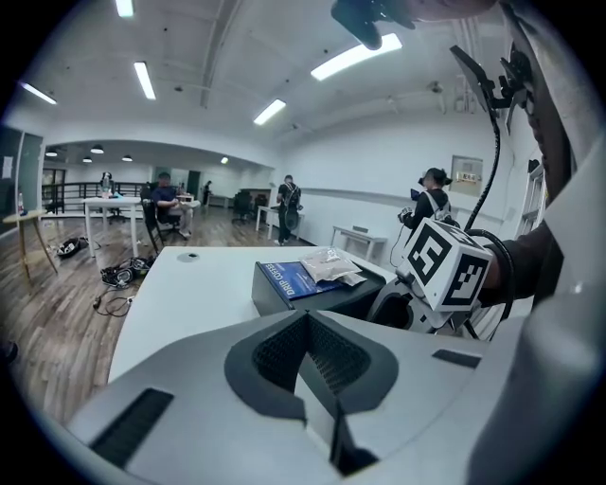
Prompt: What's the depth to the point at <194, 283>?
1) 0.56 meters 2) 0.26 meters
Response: 2)

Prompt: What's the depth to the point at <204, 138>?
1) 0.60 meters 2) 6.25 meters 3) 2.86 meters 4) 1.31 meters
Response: 3)

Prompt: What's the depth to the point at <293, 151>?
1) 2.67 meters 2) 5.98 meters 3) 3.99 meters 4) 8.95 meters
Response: 3)

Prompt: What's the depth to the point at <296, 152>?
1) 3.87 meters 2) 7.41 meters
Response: 1)

